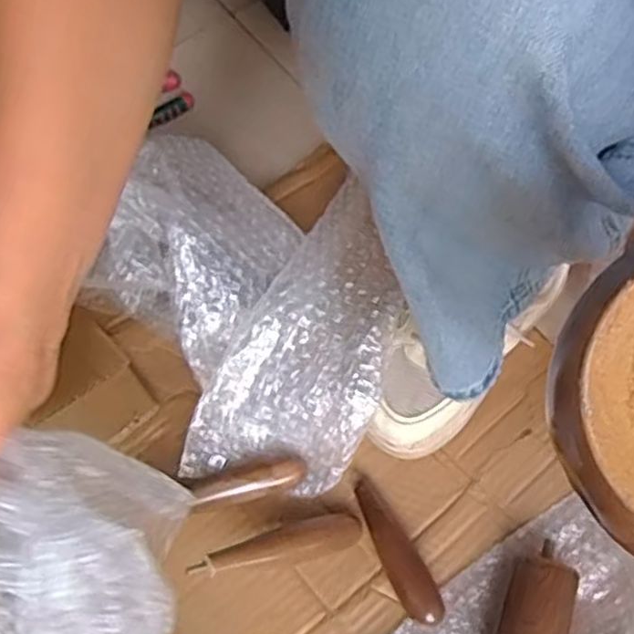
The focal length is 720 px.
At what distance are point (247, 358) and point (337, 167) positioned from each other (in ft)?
0.84

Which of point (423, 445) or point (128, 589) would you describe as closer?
point (128, 589)

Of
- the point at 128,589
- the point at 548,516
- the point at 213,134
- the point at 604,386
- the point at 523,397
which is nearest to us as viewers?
the point at 604,386

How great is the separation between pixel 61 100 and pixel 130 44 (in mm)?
47

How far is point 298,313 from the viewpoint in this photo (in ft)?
1.83

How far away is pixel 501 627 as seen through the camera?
0.47m

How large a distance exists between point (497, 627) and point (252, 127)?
506 millimetres

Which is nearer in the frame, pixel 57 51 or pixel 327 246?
pixel 57 51

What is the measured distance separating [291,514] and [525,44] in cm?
45.0

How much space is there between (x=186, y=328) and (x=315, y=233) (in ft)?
0.41

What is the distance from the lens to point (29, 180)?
341mm

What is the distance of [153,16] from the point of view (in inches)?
14.87

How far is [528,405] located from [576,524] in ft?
0.36

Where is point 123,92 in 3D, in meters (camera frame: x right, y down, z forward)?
(-0.087, -0.102, 0.373)

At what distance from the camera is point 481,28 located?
192 millimetres

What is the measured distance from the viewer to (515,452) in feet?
1.86

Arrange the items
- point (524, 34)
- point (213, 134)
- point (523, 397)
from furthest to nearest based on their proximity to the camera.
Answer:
point (213, 134) > point (523, 397) > point (524, 34)

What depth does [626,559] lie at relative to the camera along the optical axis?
19.65 inches

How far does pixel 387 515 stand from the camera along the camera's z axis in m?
0.56

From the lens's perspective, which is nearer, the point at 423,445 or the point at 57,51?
the point at 57,51

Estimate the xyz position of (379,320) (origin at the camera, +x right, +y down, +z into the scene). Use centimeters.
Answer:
(4.9, 0.5, 55.0)

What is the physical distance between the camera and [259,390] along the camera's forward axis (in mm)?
567

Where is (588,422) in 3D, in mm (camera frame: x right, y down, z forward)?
(50, 19, 124)
